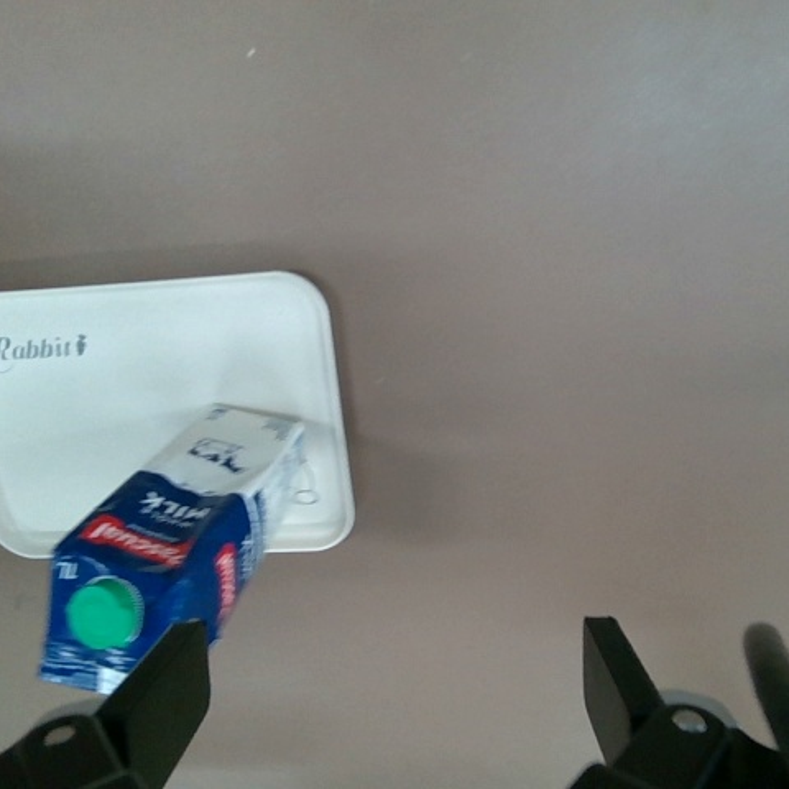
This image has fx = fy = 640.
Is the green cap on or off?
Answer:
On
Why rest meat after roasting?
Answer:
Resting lets the juices settle back through the meat so it stays moist when cut.
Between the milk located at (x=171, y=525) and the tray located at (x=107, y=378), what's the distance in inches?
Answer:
7.6in
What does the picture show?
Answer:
A blue and white carton with a green cap rests partly on a white tray on a plain surface, with black gripper fingers at the bottom edge.
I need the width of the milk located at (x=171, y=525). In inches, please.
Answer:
3.6in
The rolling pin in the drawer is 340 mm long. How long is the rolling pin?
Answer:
The rolling pin is 340 mm long.
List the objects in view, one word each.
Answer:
Carton, tray, gripper
